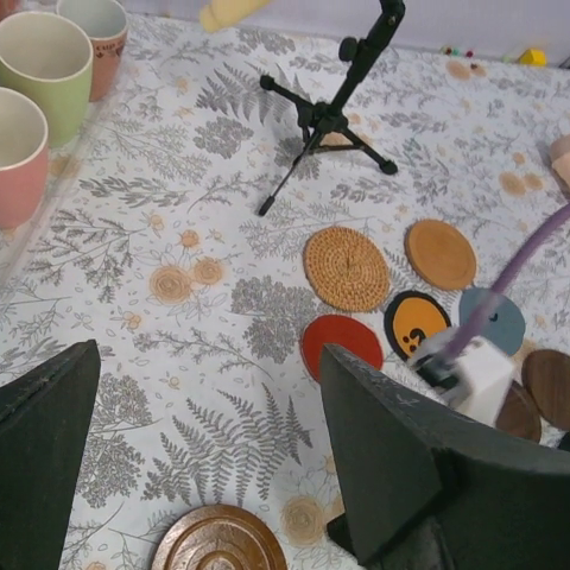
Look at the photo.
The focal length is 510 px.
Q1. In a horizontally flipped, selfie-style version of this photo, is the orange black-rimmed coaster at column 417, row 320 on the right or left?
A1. Left.

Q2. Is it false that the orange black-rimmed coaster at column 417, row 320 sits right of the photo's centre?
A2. No.

